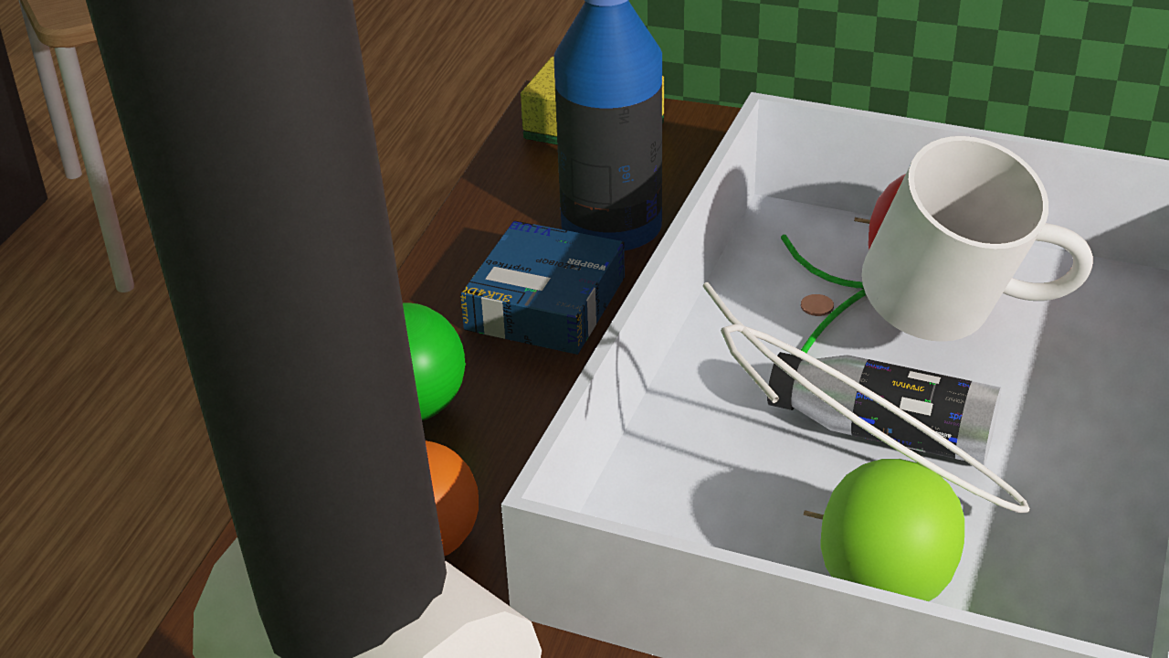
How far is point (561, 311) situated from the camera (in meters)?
0.927

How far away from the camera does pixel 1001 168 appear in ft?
2.811

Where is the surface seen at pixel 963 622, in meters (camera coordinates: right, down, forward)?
(0.159, 0.123, 0.672)

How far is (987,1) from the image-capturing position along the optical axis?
131.4 cm

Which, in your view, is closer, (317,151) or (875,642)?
(317,151)

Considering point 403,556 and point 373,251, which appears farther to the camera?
point 403,556

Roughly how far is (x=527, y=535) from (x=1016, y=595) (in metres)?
0.242

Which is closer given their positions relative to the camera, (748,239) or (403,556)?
(403,556)

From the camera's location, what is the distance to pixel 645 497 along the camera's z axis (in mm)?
840

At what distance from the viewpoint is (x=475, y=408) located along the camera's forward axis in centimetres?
90.4

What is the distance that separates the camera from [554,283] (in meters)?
0.948

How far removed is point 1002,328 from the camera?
943mm

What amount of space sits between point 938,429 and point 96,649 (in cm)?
141.2

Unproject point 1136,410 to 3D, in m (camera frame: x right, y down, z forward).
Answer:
(0.304, 0.045, 0.883)

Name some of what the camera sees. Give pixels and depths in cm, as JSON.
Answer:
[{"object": "mug", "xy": [951, 268], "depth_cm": 82.5}]

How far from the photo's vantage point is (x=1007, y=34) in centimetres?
132.6

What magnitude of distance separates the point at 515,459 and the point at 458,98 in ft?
7.208

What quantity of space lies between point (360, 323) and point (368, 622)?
12.4 cm
